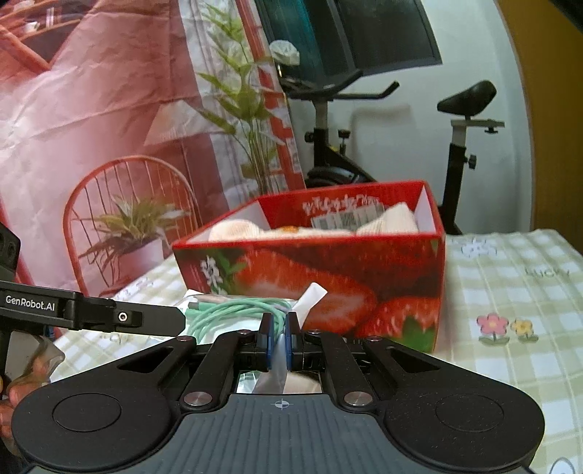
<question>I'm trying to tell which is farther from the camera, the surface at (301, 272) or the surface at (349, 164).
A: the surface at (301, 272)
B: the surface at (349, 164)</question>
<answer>B</answer>
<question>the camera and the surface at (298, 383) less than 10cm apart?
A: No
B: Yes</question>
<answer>A</answer>
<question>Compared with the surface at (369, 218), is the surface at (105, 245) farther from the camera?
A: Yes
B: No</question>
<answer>A</answer>
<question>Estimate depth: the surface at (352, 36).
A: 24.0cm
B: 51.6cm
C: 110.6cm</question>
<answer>C</answer>
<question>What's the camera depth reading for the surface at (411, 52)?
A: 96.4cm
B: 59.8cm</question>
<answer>A</answer>
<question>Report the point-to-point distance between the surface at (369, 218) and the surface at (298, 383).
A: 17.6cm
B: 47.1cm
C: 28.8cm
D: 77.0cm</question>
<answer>C</answer>
